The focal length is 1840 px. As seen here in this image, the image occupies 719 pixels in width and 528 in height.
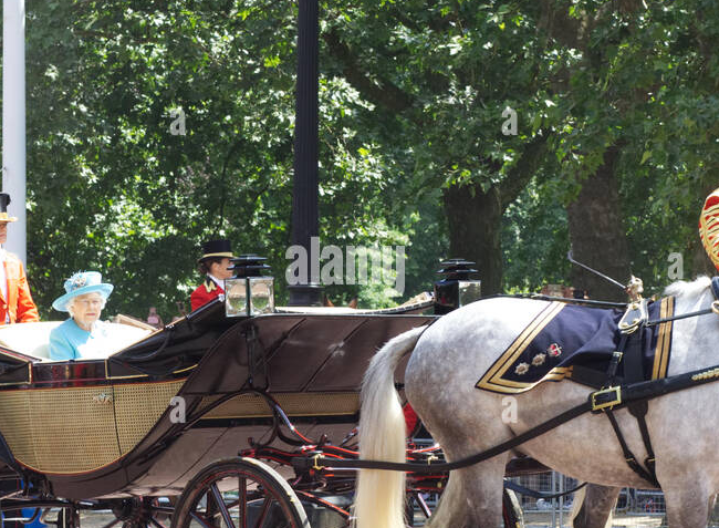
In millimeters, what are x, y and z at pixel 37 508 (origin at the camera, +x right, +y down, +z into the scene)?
(-1826, 1384, 10364)

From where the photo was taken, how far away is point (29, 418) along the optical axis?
32.1 feet

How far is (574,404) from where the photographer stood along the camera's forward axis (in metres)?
8.46

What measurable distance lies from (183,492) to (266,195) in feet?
67.7

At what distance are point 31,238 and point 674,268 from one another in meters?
13.5

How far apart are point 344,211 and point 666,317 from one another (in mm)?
20653

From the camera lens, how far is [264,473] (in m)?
8.51

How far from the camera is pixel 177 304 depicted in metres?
32.9

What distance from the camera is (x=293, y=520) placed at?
831 cm

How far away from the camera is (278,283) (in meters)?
31.6

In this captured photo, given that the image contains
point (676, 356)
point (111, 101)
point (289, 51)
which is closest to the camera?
point (676, 356)

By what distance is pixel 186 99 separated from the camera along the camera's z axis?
27315 millimetres

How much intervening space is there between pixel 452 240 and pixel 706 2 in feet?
31.3

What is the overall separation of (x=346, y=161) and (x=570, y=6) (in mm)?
7192

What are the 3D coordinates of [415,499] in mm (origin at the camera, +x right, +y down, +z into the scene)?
(337, 1422, 11067)

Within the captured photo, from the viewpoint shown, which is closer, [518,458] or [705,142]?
[518,458]

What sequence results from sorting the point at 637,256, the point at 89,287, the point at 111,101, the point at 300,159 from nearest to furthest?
the point at 89,287 < the point at 300,159 < the point at 111,101 < the point at 637,256

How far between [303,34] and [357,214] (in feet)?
50.1

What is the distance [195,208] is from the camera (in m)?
30.0

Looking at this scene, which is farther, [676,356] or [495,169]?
[495,169]

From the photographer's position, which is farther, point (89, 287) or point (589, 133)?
point (589, 133)

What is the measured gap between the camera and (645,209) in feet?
85.8

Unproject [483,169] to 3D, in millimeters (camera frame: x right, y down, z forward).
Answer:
(1581, -1193, 23418)
